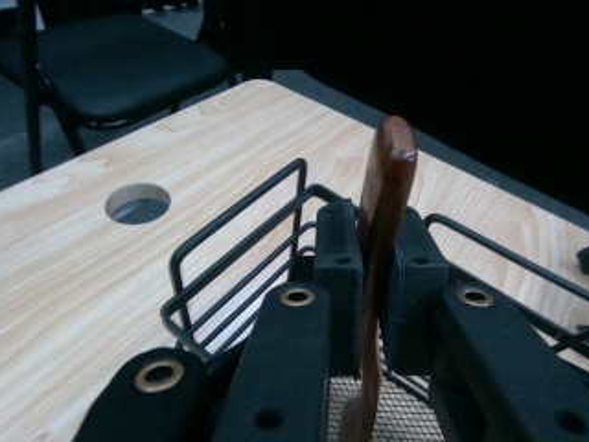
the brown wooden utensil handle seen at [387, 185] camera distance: 7.5 cm.
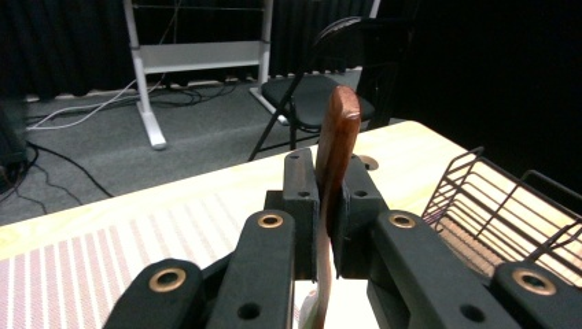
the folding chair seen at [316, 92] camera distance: 120.8 cm.
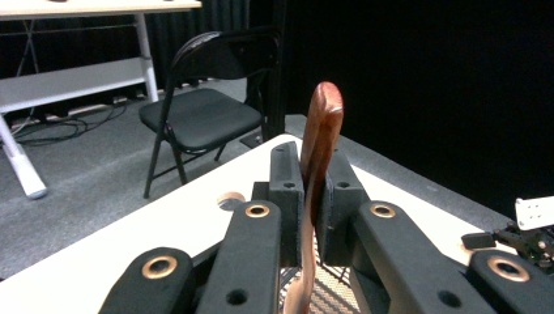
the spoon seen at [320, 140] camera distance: 7.8 cm.
